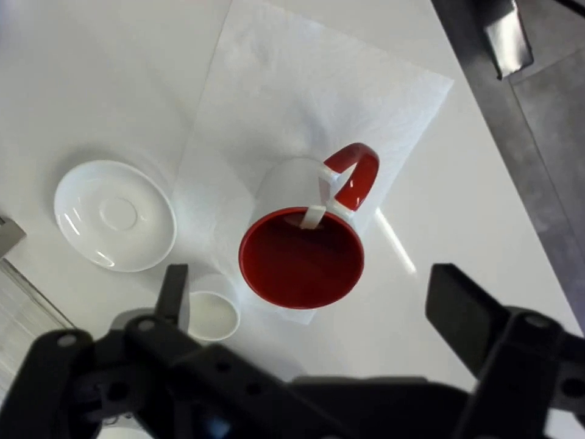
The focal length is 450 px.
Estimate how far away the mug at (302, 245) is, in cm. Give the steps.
Real size ≈ 12.5 cm
Opposite edges: (293, 309), (316, 161)
Apparent size = √((316 - 293)² + (309 - 161)²) = 150 px
Distance from the camera = focal length × real size / apparent size = 450 × 12.5 / 150 = 37.5 cm
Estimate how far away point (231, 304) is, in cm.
43.4
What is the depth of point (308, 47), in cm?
34.3
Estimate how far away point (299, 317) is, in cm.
47.8
